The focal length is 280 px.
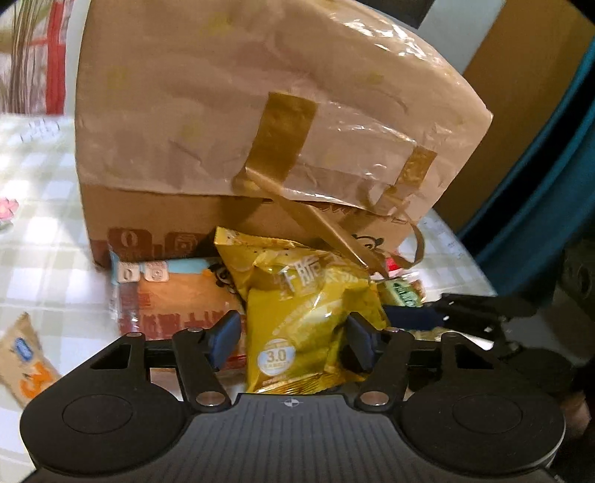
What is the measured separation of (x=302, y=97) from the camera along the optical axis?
4.88 inches

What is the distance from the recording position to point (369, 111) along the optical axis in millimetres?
139

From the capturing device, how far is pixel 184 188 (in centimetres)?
14.7

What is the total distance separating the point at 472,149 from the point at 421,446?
229mm

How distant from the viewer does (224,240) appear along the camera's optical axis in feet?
0.560

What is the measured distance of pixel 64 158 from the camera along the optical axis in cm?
24.3

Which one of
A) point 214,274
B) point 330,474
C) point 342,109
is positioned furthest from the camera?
point 214,274

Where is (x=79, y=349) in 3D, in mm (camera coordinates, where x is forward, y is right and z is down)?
(139, -145, 67)

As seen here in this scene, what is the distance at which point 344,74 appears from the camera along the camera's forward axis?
0.386 feet

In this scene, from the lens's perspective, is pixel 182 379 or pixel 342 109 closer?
pixel 182 379

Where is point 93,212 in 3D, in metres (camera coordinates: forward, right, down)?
(0.140, -0.124, -0.025)

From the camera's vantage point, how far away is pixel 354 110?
13.7cm

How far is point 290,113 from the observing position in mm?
130

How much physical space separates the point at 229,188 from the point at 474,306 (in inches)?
7.12

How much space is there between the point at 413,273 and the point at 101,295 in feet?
1.135

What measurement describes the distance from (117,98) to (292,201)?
115 millimetres

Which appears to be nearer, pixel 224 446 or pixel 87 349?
pixel 224 446

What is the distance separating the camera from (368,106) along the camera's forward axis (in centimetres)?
13.6

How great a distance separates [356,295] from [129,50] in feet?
0.550

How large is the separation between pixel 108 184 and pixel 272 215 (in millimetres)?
109

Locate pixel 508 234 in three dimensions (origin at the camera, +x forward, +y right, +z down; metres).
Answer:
(0.592, 0.595, -0.048)

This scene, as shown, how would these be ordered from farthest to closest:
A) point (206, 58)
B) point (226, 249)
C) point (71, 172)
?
point (71, 172) > point (226, 249) > point (206, 58)

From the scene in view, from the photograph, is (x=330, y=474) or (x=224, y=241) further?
(x=224, y=241)
